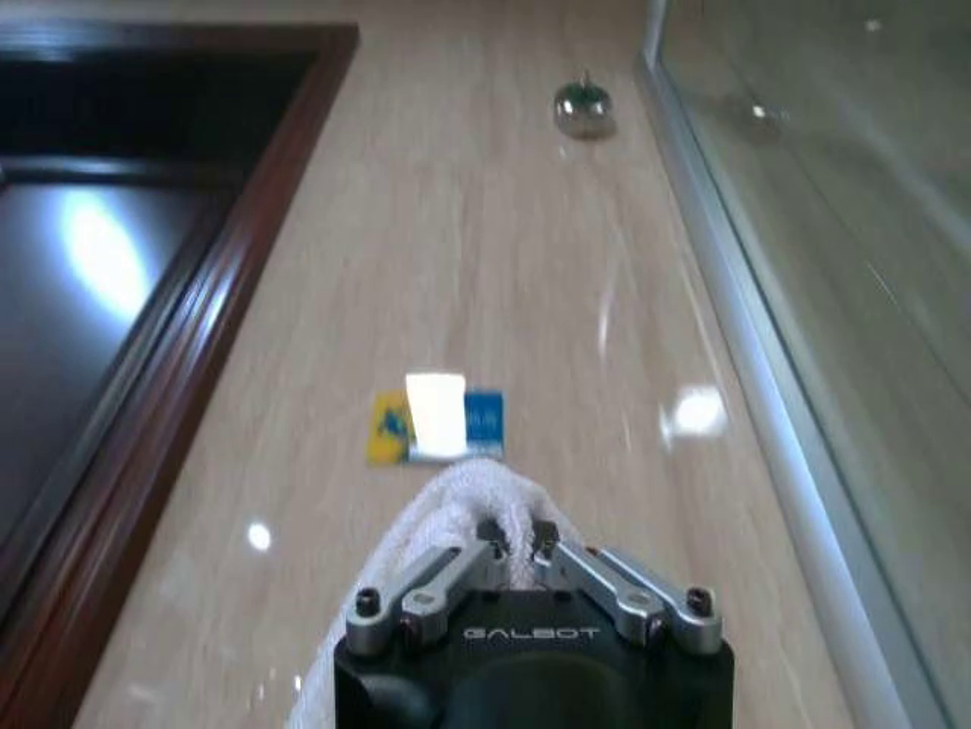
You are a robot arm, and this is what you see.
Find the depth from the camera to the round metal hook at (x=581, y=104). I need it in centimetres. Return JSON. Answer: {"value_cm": 75.4}
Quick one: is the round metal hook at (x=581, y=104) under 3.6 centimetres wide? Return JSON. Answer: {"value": false}
